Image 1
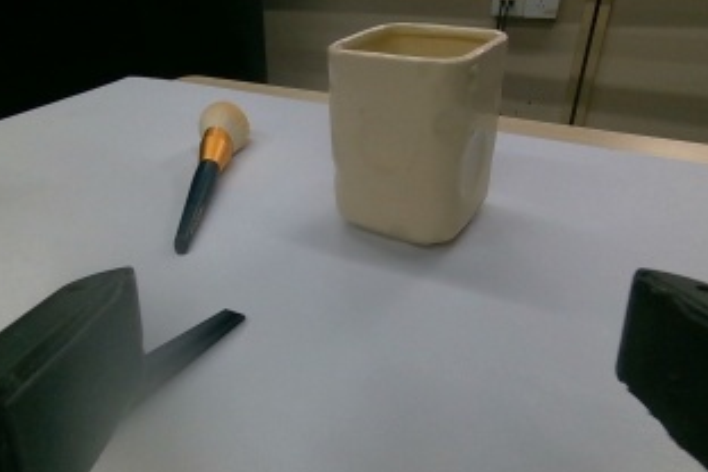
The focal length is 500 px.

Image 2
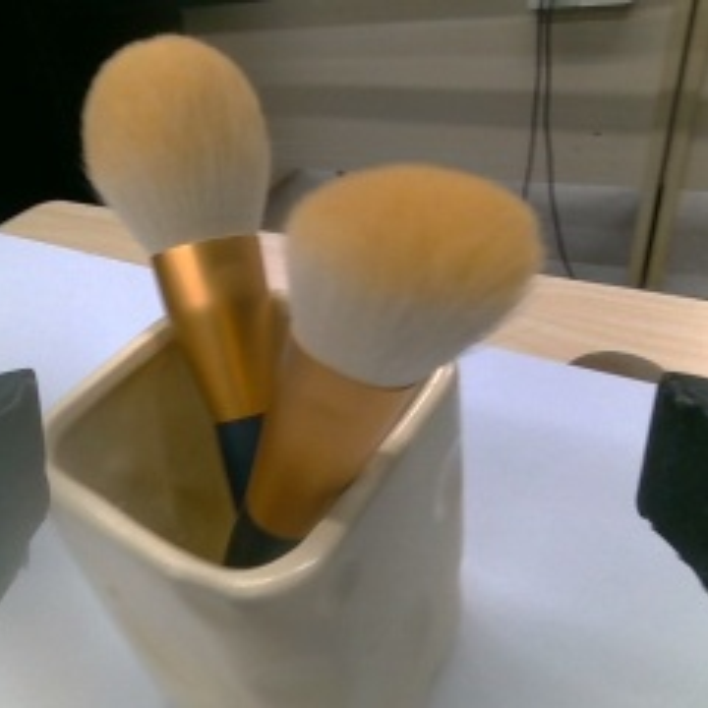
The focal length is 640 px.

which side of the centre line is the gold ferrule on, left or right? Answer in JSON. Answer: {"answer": "left"}
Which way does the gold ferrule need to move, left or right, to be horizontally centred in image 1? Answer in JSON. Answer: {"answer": "right"}
